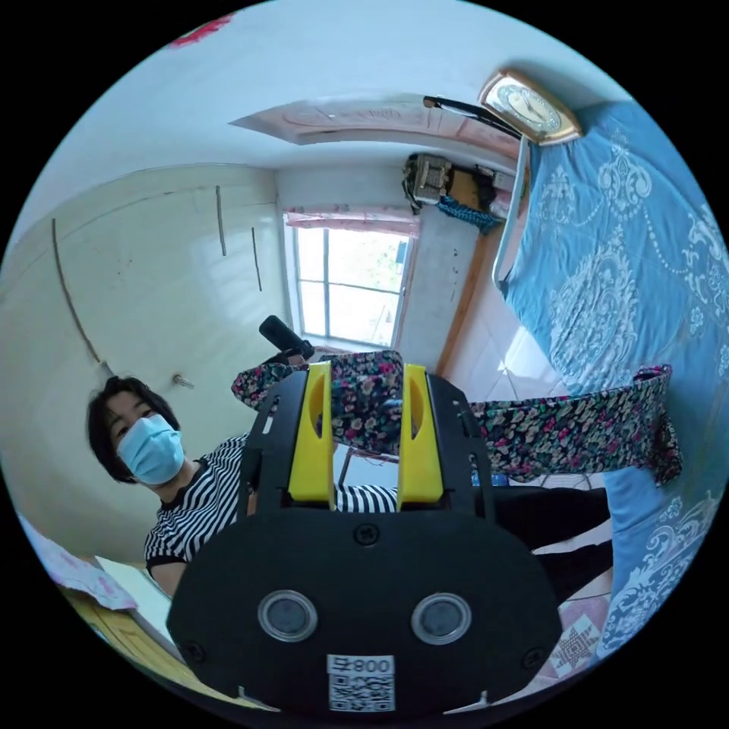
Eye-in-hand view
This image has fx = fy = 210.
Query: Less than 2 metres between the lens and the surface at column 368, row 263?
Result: no
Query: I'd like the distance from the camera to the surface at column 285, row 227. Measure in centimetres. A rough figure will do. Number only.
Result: 244
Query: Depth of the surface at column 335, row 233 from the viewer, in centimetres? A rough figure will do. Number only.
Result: 261
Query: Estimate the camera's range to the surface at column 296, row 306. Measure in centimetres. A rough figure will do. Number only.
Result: 349
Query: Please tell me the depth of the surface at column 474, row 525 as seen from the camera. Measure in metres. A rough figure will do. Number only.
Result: 0.04
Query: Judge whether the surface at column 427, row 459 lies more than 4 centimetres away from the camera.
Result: yes
